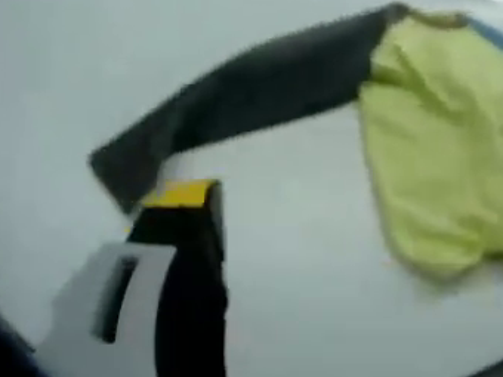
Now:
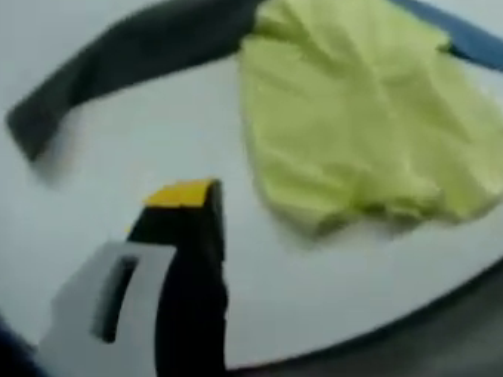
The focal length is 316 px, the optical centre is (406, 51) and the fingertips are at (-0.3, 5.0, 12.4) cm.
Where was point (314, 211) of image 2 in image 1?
[452, 265]
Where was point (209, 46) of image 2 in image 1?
[325, 94]
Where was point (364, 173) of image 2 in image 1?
[494, 224]
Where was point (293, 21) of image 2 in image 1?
[407, 67]
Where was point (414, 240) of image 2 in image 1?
out of view
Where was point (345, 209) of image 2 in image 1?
[478, 259]
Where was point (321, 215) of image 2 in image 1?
[459, 268]
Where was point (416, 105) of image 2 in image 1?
out of view
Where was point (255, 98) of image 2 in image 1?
[380, 149]
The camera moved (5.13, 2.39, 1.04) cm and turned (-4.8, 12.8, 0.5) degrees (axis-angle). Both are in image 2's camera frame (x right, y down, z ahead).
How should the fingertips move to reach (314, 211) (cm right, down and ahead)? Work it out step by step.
In image 1: (452, 265)
Lens distortion: too large to triangulate
Estimated depth ≈ 19.2 cm
Right of the camera ≈ -6.3 cm
Down from the camera ≈ 11.1 cm
From the fingertips = (right, down, depth) - fingertips = (-6.3, 11.1, 19.2) - (-0.3, 5.0, 12.4) = (-6.0, 6.1, 6.8) cm
If I closed now, would that point be between the fingertips? no
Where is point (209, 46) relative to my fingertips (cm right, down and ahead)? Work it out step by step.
In image 1: (325, 94)
Lens distortion: too large to triangulate
Estimated depth ≈ 26.6 cm
Right of the camera ≈ -19.3 cm
Down from the camera ≈ -0.4 cm
From the fingertips = (right, down, depth) - fingertips = (-19.3, -0.4, 26.6) - (-0.3, 5.0, 12.4) = (-19.0, -5.4, 14.2) cm
If I closed now, would that point be between the fingertips? no
